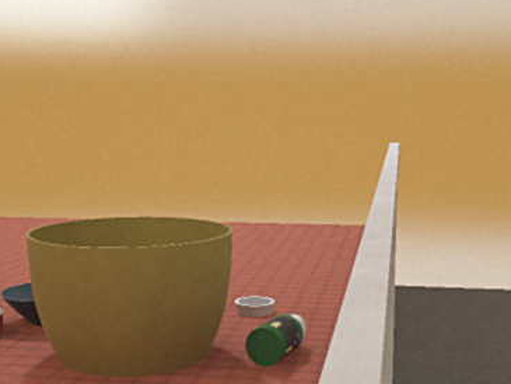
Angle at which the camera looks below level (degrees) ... 6
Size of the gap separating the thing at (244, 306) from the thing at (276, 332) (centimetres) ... 12.8
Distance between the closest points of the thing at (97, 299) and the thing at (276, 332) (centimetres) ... 3.8
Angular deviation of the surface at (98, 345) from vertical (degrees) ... 18
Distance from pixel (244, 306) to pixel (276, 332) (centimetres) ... 22.6
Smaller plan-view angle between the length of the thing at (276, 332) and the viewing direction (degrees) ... 25
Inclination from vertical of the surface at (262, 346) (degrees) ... 0
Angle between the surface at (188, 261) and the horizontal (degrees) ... 89
